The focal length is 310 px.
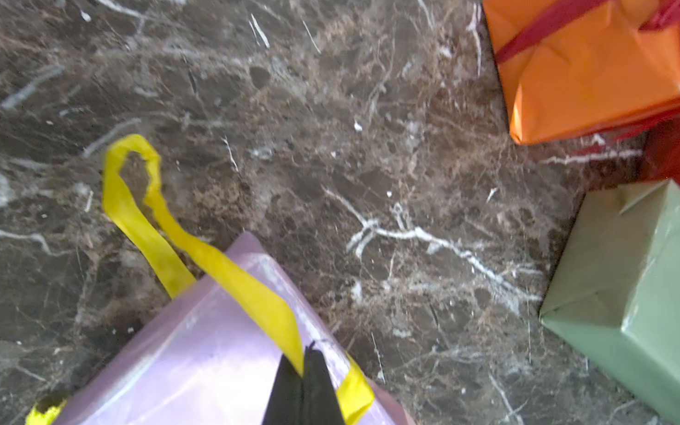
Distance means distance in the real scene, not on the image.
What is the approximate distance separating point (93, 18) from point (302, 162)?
0.172m

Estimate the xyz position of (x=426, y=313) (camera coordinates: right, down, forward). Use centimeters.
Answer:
(6.6, 7.4, 26.0)

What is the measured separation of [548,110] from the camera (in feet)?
0.901

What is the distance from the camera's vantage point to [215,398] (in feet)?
0.425

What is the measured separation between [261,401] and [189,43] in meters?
0.218

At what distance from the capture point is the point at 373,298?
0.801 feet

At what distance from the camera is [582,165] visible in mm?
341

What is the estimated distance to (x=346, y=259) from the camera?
23.9 centimetres

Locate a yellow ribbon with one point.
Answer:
[234,282]

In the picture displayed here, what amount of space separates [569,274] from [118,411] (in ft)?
1.109

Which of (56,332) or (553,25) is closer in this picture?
(56,332)

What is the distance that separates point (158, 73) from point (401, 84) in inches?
7.63

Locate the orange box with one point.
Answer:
(604, 38)

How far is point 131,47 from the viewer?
0.629ft

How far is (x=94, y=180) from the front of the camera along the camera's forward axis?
0.585 ft

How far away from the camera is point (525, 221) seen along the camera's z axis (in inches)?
12.09

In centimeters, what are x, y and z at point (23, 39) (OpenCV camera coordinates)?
(-20.3, -10.4, 16.8)

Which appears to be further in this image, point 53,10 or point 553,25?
point 553,25

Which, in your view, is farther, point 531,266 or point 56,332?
point 531,266
